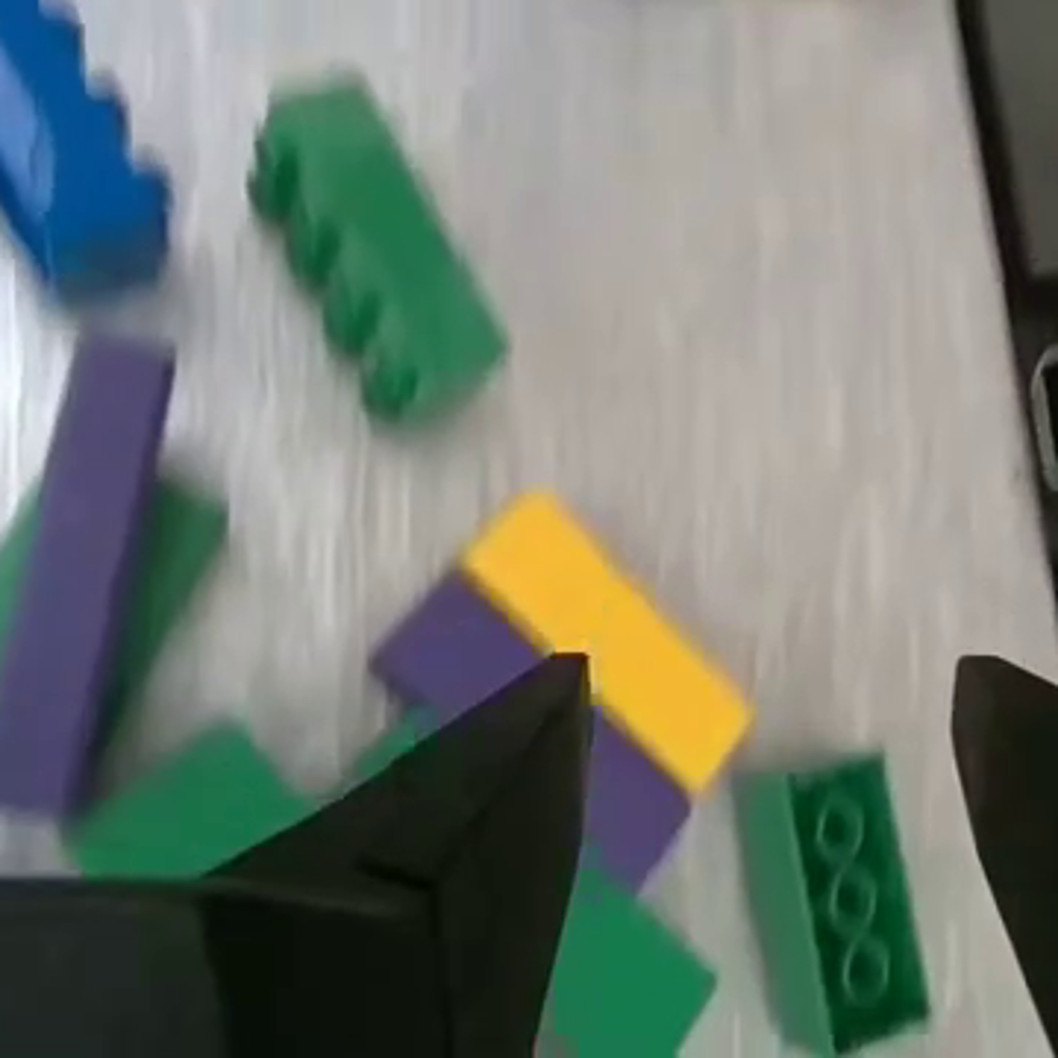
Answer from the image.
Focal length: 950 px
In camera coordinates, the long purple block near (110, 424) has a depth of 15.4cm.
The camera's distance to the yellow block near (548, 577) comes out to 20.7cm.
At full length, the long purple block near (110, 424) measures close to 7.5cm.
